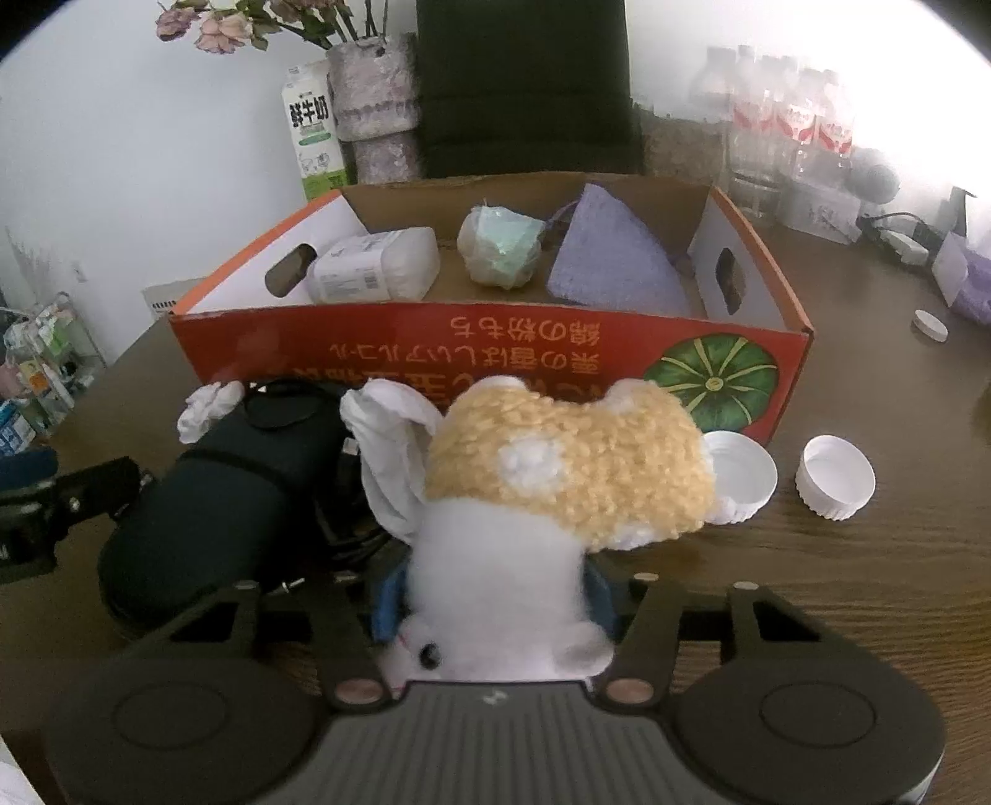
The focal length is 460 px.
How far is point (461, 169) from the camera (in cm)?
51.1
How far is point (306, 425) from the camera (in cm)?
19.4
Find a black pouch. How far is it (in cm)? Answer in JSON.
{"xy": [217, 496], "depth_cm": 15.5}
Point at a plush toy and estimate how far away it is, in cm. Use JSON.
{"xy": [558, 471], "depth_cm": 12.2}
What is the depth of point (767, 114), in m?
0.387
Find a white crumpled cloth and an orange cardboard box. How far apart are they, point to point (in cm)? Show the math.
White crumpled cloth: pixel (391, 446), depth: about 17.7 cm
Orange cardboard box: pixel (434, 353), depth: about 19.5 cm
Difference in the image plane: about 4.3 cm
Depth difference = 19.5 - 17.7 = 1.8 cm
Straight-line distance = sqrt(difference in the image plane^2 + depth difference^2) = sqrt(4.3^2 + 1.8^2) = 4.7 cm
